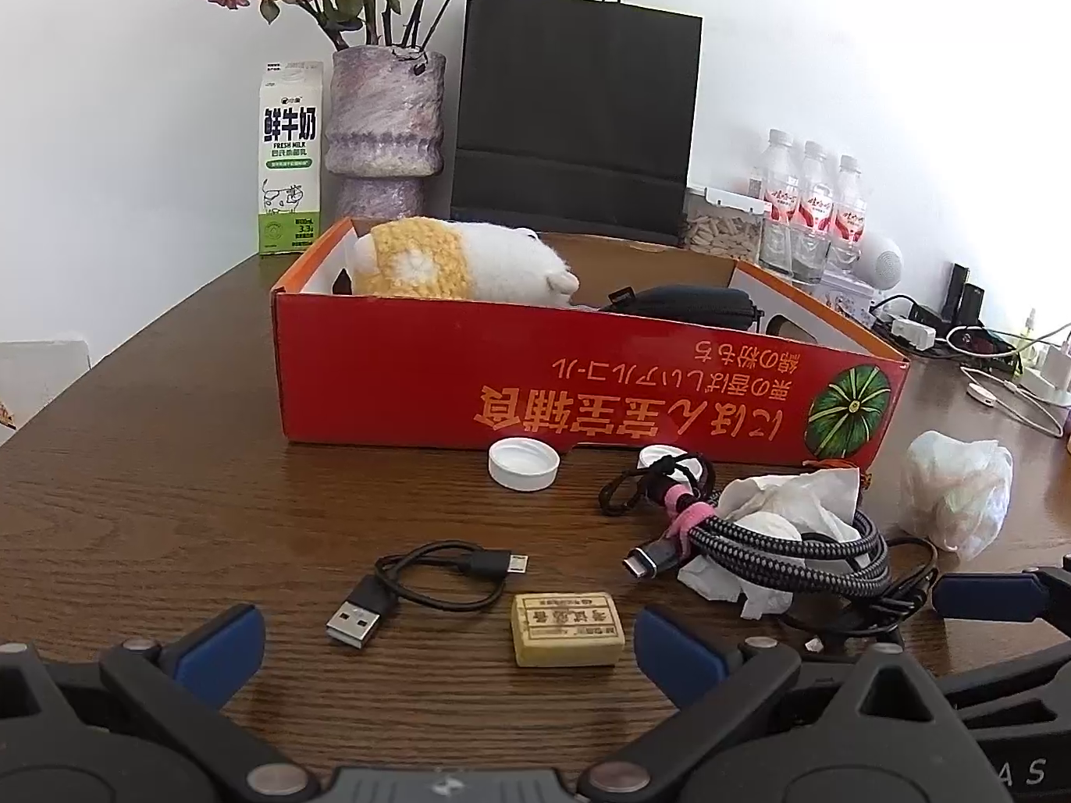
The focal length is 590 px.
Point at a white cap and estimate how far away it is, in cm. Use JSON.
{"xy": [524, 464], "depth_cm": 24.4}
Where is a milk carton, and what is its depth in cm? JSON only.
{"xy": [292, 158], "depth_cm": 57.3}
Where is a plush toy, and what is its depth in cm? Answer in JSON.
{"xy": [456, 260], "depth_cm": 28.3}
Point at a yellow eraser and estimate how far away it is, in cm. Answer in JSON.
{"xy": [567, 630], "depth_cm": 16.3}
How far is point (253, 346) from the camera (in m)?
0.371
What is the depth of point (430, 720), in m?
0.147
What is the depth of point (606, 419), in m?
0.258
